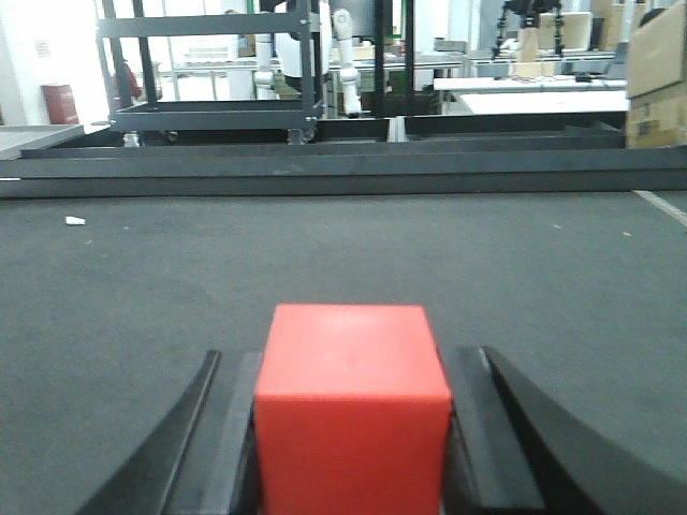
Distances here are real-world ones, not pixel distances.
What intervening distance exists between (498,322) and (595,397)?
0.444 feet

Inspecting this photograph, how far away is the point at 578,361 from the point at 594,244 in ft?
0.990

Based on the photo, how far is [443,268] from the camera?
2.316ft

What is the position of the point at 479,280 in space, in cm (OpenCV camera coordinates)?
(17.1, 5.1, 67.0)

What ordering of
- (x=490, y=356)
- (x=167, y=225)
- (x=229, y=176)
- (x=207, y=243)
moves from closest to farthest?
(x=490, y=356), (x=207, y=243), (x=167, y=225), (x=229, y=176)

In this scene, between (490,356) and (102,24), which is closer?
(490,356)

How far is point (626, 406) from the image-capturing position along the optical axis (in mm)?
450

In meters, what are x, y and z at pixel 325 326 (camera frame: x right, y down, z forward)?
(-0.004, 0.018, 0.108)

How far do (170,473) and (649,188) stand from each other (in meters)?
1.060

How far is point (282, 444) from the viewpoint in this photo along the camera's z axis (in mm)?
91

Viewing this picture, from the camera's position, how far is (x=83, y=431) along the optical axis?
44.4cm

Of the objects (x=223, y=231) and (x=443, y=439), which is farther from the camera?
(x=223, y=231)

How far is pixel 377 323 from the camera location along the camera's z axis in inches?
4.32

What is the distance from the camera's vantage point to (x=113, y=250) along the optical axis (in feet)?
2.635

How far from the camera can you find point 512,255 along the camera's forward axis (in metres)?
0.732

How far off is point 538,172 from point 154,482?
3.203ft

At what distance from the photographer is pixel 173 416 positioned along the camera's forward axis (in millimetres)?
91
